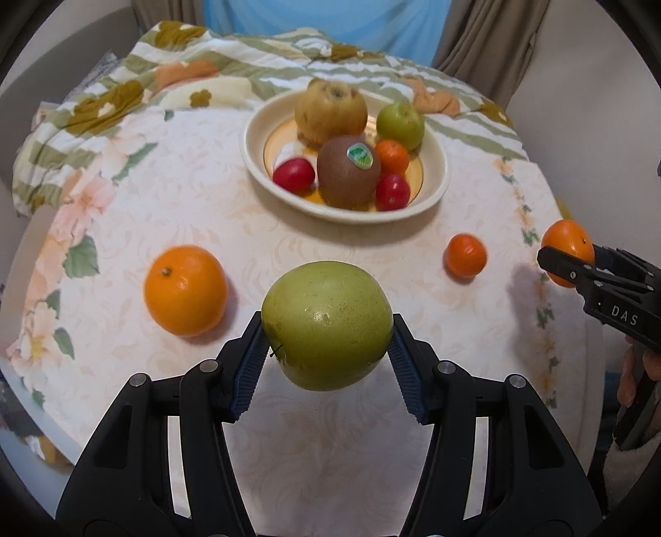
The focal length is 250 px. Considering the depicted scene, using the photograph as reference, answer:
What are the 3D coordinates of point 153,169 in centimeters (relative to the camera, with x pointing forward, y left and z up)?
(21.8, 19.1, 9.0)

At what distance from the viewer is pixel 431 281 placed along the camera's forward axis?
19.5cm

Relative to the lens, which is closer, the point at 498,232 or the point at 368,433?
the point at 368,433

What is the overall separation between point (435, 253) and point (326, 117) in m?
0.15

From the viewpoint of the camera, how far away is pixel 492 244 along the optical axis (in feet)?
0.73

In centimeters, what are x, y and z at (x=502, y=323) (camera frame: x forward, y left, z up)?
(18.4, -15.5, -6.4)

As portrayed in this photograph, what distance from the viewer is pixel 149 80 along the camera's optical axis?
1.808 ft

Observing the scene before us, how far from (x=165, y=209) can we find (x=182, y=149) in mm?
86

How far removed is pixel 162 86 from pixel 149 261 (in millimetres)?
802

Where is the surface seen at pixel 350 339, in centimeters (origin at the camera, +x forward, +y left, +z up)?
(8.2, -0.7, -2.9)

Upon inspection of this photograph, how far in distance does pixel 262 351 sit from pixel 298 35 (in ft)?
4.13

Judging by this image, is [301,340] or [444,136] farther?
[444,136]

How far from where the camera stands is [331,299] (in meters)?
0.09

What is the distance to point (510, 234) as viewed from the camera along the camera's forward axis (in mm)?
233

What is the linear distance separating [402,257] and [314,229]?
0.246 feet

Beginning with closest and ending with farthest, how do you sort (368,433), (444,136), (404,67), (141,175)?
(368,433) → (141,175) → (444,136) → (404,67)

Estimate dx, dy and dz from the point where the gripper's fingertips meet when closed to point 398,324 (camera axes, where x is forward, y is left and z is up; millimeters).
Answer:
(-29, -29, 4)

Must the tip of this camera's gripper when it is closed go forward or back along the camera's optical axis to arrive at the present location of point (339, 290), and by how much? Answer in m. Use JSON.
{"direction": "back", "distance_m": 0.043}

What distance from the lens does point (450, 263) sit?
0.630 ft

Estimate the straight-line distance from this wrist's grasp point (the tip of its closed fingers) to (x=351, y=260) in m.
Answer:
0.07

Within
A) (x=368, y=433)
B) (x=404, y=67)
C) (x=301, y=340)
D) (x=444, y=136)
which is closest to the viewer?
(x=301, y=340)

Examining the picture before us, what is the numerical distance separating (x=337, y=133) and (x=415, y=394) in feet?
0.71

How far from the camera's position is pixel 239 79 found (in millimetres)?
558

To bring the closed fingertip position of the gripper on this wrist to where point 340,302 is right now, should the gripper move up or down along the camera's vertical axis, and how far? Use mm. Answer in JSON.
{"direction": "up", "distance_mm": 18}

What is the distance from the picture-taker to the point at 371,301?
0.09m

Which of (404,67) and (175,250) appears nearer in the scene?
(175,250)

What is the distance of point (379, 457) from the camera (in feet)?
0.42
